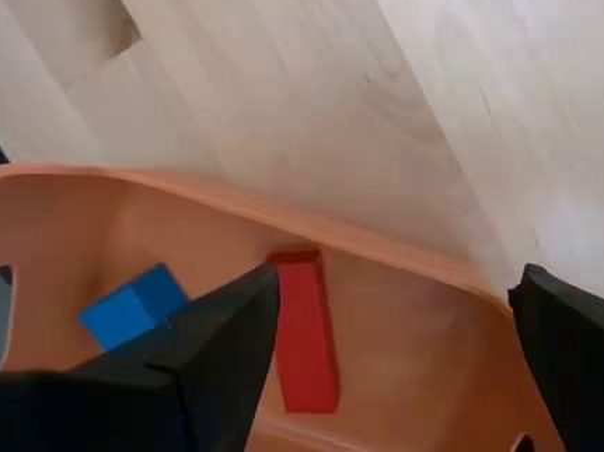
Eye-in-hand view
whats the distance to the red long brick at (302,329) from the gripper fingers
10.8 centimeters.
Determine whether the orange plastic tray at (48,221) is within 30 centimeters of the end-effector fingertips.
Yes.
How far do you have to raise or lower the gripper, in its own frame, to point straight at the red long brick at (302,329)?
Down by 6.9 centimeters.
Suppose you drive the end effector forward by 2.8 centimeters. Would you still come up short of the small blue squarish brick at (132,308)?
Yes.
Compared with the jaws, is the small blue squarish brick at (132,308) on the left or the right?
Left.
